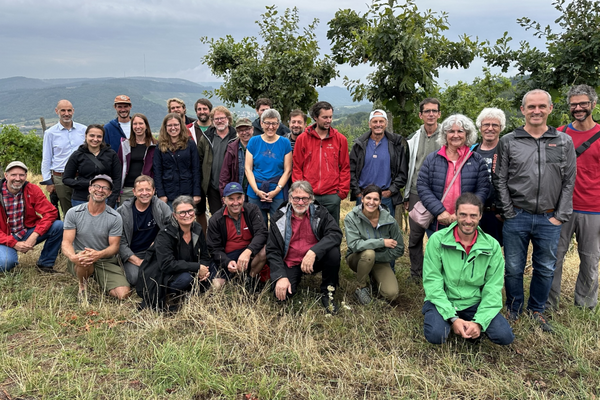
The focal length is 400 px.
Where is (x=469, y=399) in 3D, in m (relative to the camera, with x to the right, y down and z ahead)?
(1.31, 1.54, 3.06)

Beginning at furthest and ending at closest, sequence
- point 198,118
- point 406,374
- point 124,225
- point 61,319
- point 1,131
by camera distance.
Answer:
1. point 1,131
2. point 198,118
3. point 124,225
4. point 61,319
5. point 406,374

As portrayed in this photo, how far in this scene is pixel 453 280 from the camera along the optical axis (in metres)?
3.87

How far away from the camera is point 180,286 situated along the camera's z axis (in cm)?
471

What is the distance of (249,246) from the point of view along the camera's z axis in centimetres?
493

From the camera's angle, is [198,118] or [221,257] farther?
[198,118]

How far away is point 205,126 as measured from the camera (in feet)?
22.0

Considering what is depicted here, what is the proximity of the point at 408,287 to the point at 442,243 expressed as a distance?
1.65m

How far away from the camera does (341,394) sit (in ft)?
10.3

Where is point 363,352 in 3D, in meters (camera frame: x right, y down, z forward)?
(0.60, 1.44, 3.74)

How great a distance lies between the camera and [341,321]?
4.32 metres

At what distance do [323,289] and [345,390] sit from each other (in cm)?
174

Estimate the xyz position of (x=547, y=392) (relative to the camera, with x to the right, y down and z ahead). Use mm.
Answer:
(1971, 1533, 3162)

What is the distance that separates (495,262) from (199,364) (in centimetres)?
288

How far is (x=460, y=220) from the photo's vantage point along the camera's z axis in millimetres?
3742

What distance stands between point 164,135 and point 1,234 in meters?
2.58

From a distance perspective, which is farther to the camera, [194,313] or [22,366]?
[194,313]

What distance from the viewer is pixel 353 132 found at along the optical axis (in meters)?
50.2

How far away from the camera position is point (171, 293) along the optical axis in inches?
187

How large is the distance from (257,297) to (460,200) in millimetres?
2587

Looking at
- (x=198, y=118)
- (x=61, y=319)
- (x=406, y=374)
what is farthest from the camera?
(x=198, y=118)

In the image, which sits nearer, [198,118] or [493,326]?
[493,326]

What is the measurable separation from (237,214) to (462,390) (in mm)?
3097
